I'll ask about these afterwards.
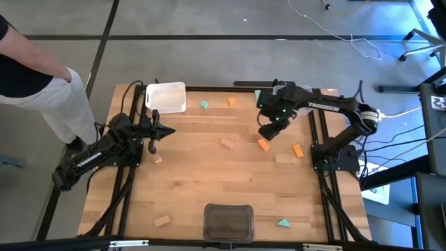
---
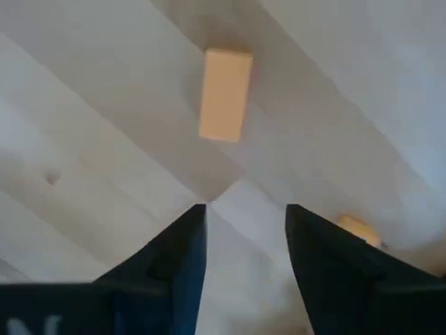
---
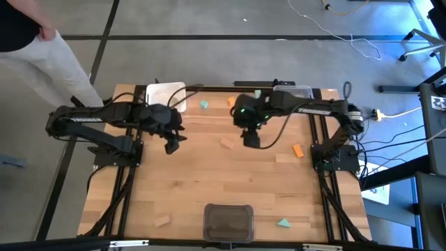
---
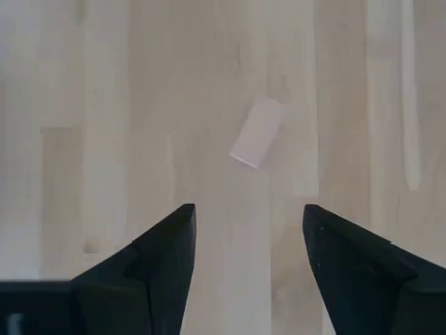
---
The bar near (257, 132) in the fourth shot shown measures 1.3 inches across.
